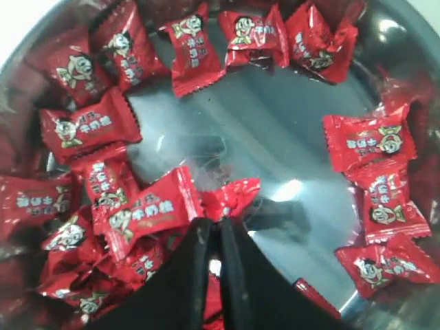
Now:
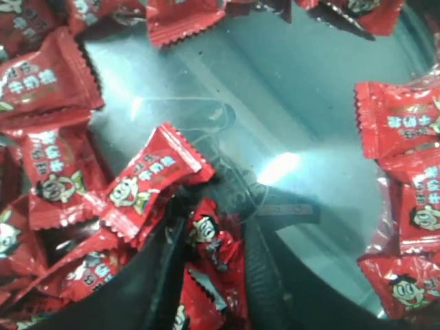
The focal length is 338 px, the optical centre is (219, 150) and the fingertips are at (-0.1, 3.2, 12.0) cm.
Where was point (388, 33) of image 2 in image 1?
[343, 80]
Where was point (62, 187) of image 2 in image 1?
[111, 201]
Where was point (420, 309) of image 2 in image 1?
[384, 286]
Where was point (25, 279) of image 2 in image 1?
[88, 264]
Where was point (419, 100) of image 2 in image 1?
[367, 128]
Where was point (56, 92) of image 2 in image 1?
[110, 131]
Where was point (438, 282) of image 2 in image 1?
[391, 262]
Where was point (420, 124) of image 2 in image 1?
[369, 145]
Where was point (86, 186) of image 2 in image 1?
[127, 199]
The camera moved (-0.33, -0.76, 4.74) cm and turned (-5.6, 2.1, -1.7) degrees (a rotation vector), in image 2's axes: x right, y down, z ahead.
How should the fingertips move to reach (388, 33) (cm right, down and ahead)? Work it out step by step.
Same point in image 1: (343, 80)
Lens distortion: small
Corrected for the turn = (343, 80) rotated by (5.6, -2.1, 1.7) degrees = (335, 49)
Parallax in x = 335 - 388 = -53 px
Pixels from centre = 335 - 219 = 116 px
Depth = (focal length · move right - pixels from centre · move ahead) / parallax = (338 · (-0.33) - 116 · 4.74) / (-53) = (-111.54 - 549.84) / (-53) = -661.38 / (-53) = 12.5 cm
Right of the camera = (x - centre x) · depth / focal length = (388 - 219) · 12.5 / 338 = 6.2 cm
Down from the camera = (y - centre y) · depth / focal length = (33 - 150) · 12.5 / 338 = -4.3 cm
Offset = (right, down, depth) - fingertips = (6.2, -4.3, 12.5) - (-0.1, 3.2, 12.0) = (6.3, -7.5, 0.5) cm
Between the fingers? no
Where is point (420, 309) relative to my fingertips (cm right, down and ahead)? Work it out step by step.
Same point in image 1: (384, 286)
Lens distortion: small
Corrected for the turn = (384, 286) rotated by (5.6, -2.1, 1.7) degrees = (360, 251)
Parallax in x = 360 - 420 = -60 px
Pixels from centre = 360 - 219 = 141 px
Depth = (focal length · move right - pixels from centre · move ahead) / parallax = (338 · (-0.33) - 141 · 4.74) / (-60) = (-111.54 - 668.34) / (-60) = -779.88 / (-60) = 13.0 cm
Right of the camera = (x - centre x) · depth / focal length = (420 - 219) · 13.0 / 338 = 7.7 cm
Down from the camera = (y - centre y) · depth / focal length = (309 - 150) · 13.0 / 338 = 6.1 cm
Offset = (right, down, depth) - fingertips = (7.7, 6.1, 13.0) - (-0.1, 3.2, 12.0) = (7.8, 2.9, 1.0) cm
Between the fingers? no
